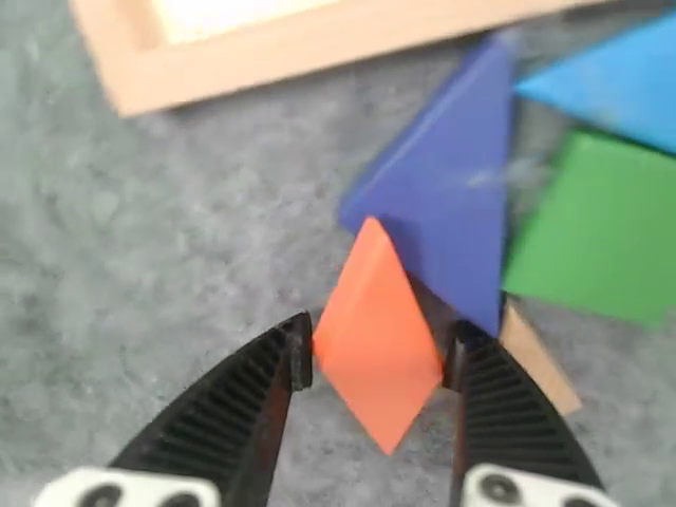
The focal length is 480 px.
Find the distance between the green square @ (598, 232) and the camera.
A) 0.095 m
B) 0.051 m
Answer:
A)
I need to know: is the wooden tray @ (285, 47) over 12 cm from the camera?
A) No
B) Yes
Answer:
A)
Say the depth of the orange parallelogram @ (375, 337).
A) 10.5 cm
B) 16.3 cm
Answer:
A)
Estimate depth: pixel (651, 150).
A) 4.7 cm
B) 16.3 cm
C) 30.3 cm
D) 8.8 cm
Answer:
D)
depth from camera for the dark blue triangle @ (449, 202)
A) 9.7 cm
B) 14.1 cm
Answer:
A)
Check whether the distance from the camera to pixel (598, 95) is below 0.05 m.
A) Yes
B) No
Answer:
B)
